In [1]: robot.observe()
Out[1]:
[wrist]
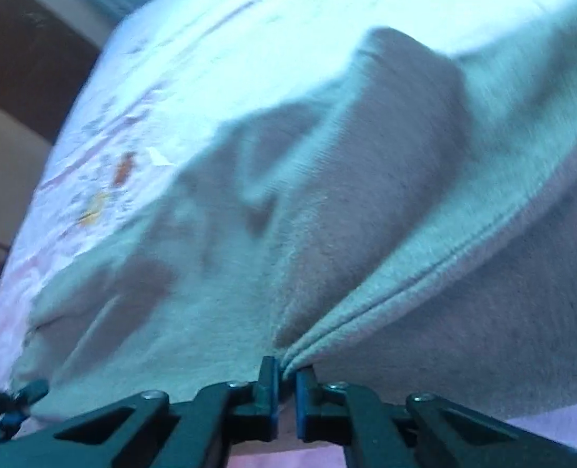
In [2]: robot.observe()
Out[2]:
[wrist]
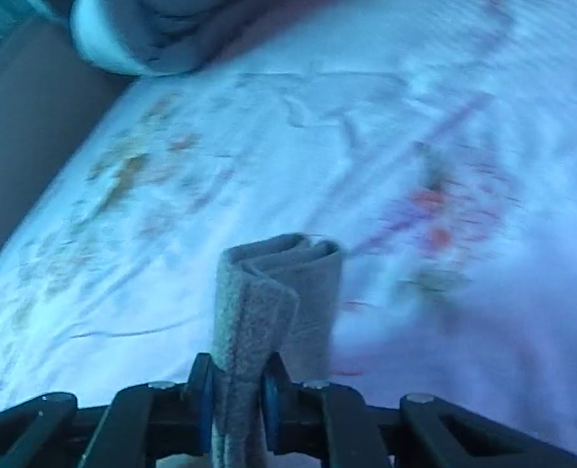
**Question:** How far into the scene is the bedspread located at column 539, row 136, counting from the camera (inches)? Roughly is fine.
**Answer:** approx. 10 in

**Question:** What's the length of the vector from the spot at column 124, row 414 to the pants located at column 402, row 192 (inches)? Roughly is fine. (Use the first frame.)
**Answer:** approx. 5 in

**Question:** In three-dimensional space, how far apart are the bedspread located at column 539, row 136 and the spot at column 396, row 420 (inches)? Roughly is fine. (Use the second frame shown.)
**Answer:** approx. 9 in

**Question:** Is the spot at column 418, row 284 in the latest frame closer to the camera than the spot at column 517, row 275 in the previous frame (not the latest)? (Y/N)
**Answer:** N

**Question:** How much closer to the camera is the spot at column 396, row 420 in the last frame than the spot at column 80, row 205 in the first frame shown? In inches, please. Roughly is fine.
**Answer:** 18 in

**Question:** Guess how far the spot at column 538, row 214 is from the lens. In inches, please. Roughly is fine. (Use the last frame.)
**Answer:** approx. 9 in

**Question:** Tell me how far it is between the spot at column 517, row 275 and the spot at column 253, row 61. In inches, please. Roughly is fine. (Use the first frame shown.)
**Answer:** approx. 14 in

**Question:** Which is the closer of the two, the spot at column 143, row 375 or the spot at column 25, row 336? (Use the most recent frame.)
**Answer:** the spot at column 143, row 375

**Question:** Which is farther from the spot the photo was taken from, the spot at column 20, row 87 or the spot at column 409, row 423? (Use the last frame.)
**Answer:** the spot at column 20, row 87

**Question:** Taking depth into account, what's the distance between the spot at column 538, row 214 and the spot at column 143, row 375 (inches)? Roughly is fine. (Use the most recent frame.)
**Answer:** approx. 12 in

